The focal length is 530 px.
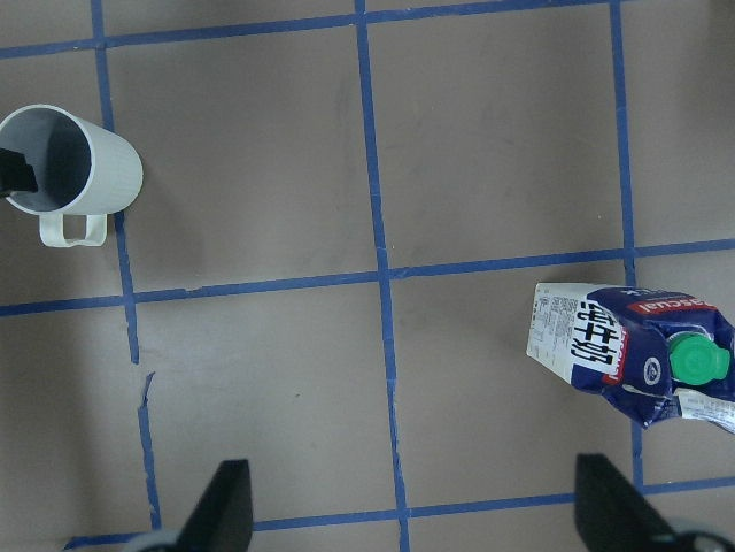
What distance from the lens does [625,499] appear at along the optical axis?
0.389 feet

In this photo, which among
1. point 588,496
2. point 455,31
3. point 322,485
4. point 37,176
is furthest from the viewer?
point 322,485

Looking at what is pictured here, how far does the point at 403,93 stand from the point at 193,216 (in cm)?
22.8

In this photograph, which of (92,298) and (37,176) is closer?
(37,176)

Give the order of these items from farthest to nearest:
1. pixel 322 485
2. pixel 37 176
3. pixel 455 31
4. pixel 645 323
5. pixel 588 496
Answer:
1. pixel 322 485
2. pixel 455 31
3. pixel 37 176
4. pixel 645 323
5. pixel 588 496

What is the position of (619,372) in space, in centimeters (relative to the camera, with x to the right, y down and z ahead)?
(17.4, 6.7, 37.1)

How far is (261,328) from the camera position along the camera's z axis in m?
0.514

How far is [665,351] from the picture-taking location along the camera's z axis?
328 mm

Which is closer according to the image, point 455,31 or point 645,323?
point 645,323

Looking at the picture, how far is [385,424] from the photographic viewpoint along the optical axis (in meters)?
0.523

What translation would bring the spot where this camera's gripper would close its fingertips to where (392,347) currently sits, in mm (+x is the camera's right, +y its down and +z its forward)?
(10, 12, 357)

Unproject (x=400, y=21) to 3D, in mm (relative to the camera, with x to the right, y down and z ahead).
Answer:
(28, -234, 490)

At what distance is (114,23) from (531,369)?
1.666 feet

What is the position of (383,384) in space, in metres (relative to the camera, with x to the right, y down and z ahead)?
(0.013, 0.106, 0.520)

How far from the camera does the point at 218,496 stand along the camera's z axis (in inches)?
4.88

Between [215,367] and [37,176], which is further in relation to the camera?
[215,367]

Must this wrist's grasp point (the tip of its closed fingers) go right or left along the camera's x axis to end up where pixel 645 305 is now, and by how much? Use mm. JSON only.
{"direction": "right", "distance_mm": 170}

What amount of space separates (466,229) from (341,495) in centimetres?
28.8

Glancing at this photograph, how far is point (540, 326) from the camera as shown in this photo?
0.485 meters

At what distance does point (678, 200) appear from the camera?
19.99 inches

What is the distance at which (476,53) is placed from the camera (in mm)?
493

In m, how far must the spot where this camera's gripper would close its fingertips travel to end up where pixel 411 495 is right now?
0.404

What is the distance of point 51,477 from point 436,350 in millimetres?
401

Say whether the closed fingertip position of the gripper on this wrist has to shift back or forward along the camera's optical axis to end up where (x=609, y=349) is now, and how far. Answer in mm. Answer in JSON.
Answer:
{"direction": "forward", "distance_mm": 223}

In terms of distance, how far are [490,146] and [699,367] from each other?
264 mm

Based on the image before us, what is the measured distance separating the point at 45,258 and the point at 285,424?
27.8cm

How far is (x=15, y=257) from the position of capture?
506 millimetres
